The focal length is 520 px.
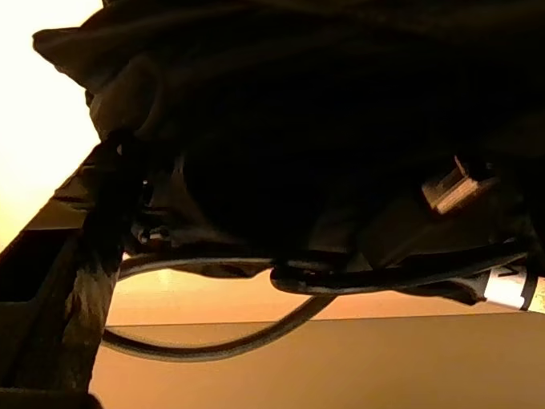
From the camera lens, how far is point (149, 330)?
248mm

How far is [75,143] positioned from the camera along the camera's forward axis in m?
0.207

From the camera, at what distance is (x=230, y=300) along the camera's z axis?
236 millimetres

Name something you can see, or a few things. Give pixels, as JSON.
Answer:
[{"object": "drawer floor", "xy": [331, 383]}]

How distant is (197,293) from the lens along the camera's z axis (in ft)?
0.773

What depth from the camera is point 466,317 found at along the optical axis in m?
0.218

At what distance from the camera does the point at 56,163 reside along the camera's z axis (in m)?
0.212
